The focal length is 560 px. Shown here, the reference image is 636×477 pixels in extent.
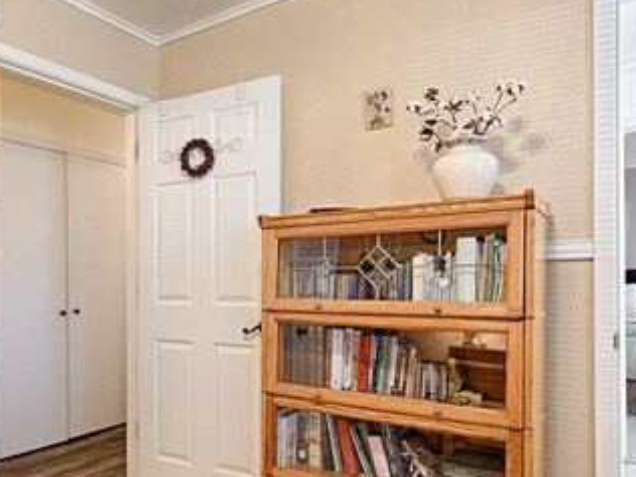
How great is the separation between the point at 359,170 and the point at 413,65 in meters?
0.47

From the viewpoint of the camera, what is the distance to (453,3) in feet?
7.72

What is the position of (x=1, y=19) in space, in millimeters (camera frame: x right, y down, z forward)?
(-1355, -934, 2238)

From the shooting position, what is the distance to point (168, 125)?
2.86m

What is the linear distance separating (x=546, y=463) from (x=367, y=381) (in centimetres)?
68

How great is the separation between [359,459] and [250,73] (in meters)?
1.86

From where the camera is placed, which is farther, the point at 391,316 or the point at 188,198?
the point at 188,198

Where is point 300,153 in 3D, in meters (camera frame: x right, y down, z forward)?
(-0.10, -0.39, 2.63)

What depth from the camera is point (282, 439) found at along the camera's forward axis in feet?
7.30

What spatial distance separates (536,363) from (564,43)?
1132mm

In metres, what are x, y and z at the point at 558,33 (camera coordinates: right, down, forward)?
(0.82, -0.72, 2.18)

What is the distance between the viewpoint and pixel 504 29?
2.26 meters

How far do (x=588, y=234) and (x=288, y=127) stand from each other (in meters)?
1.31

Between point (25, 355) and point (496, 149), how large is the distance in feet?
10.2

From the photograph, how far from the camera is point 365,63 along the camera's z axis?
2517mm

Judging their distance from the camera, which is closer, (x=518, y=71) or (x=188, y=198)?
(x=518, y=71)

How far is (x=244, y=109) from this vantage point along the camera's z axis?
2.67 meters

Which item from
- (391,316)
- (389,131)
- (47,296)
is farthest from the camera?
(47,296)

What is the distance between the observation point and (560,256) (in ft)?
6.93

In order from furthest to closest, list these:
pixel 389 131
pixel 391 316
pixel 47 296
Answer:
pixel 47 296 > pixel 389 131 > pixel 391 316

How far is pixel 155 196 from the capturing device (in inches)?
112

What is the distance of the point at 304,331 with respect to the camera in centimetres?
224

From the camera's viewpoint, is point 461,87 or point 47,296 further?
point 47,296
